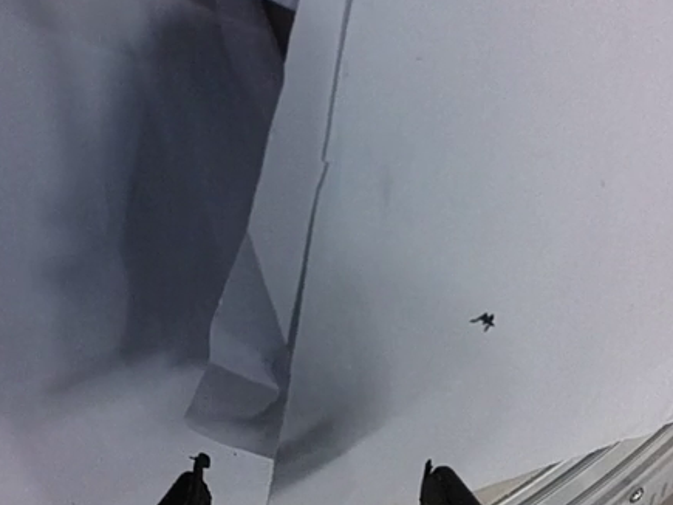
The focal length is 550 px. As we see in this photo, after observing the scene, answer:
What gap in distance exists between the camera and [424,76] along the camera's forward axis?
0.10 m

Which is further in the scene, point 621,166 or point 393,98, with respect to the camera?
point 621,166

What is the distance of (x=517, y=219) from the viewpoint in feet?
0.40

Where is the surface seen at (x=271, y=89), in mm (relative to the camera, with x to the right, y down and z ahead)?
(-14, -35, 112)

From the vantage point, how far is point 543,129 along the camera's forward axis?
0.379 feet

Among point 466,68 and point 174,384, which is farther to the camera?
point 174,384

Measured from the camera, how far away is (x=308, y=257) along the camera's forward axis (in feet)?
0.34

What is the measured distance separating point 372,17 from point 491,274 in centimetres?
6.6

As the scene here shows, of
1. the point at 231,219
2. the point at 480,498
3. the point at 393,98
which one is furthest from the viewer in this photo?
the point at 480,498

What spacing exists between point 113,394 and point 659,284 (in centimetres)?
16.7

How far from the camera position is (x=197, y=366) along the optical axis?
131mm

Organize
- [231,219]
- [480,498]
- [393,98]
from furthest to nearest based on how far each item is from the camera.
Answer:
1. [480,498]
2. [231,219]
3. [393,98]

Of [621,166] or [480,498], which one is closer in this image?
[621,166]

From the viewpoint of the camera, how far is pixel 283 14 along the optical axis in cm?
10.6

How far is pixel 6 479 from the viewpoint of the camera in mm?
121

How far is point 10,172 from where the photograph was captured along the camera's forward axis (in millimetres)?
97

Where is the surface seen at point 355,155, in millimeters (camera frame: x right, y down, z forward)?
(3, -18, 99)

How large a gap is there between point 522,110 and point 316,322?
63 millimetres

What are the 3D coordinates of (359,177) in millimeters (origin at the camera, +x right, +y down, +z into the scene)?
(4, -14, 102)

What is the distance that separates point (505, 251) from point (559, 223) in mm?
18

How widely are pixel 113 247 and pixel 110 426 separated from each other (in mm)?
50

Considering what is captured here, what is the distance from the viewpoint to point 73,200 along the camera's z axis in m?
0.10

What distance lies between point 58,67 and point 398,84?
67mm
